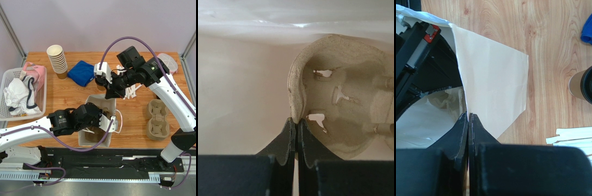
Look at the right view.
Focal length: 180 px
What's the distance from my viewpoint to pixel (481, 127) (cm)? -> Maybe 10.9 centimeters.
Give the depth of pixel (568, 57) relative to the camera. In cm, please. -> That's 46.1 centimeters.
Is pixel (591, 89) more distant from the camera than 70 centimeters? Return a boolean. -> False
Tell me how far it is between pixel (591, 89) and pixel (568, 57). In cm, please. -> I get 13.0 centimeters.
